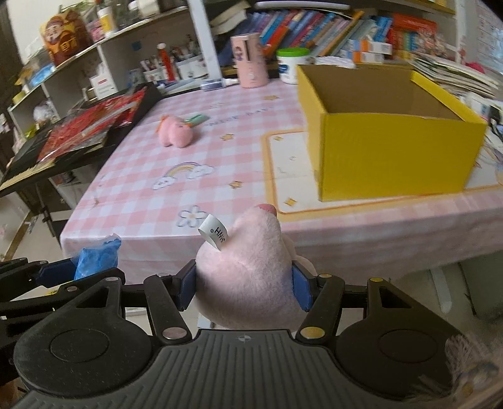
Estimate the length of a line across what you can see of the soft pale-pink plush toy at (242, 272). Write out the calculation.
Real size ~ 5.0 cm
Edges: (196, 280), (291, 265)
Size in pixels = sqrt((291 - 196)**2 + (280 - 265)**2) = 96 px
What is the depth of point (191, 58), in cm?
77.1
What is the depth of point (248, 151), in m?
0.385
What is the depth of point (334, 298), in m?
0.075
